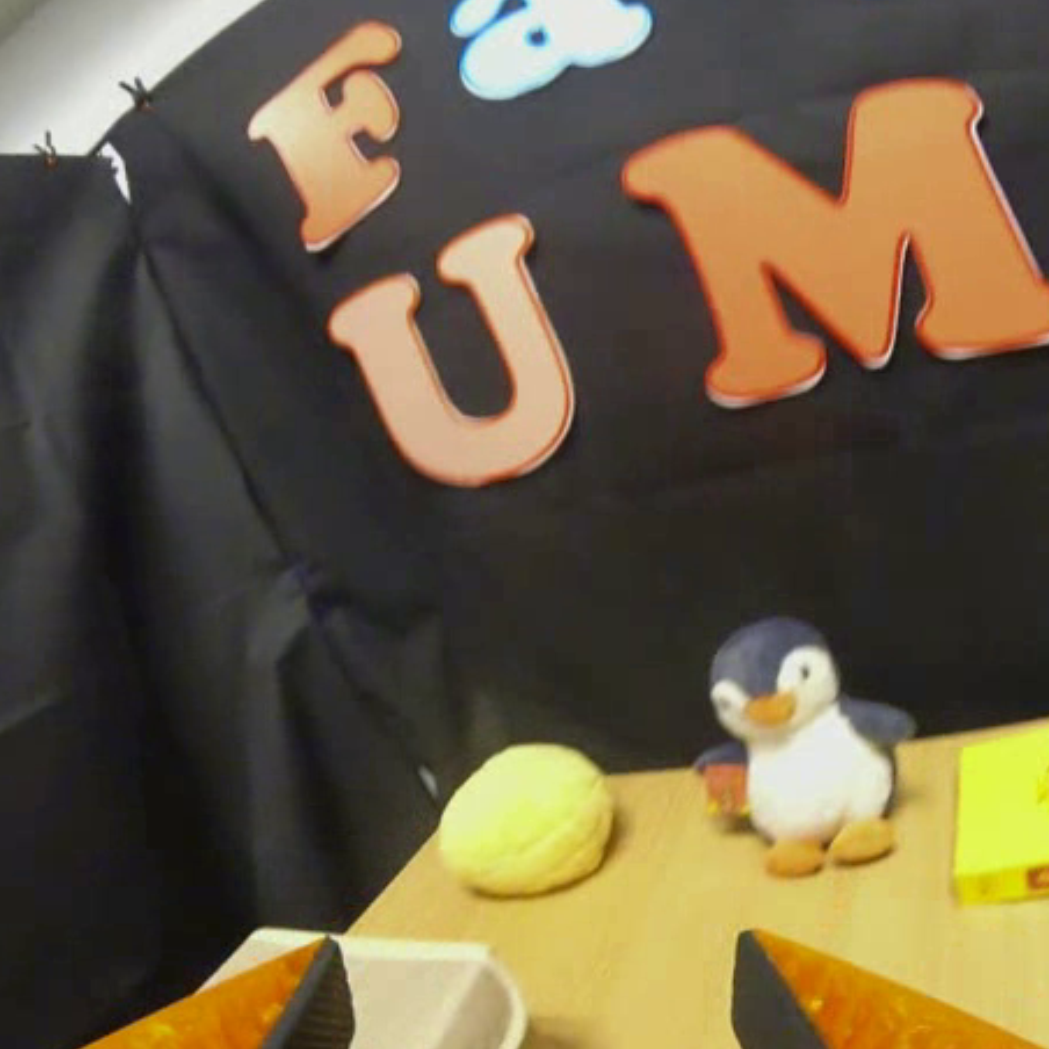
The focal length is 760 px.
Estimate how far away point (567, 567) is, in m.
0.91
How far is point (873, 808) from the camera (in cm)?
55.2
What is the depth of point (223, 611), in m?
1.02
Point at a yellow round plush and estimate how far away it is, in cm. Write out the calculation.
Pixel: (523, 832)
Edges: (442, 820), (611, 820)
Size in pixels = 611 - 442 = 169 px
Real size ~ 15.0 cm
Depth = focal length * real size / size in pixels = 760 * 15.0 / 169 = 67.5 cm
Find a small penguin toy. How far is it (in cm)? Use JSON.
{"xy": [811, 750], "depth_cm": 56.1}
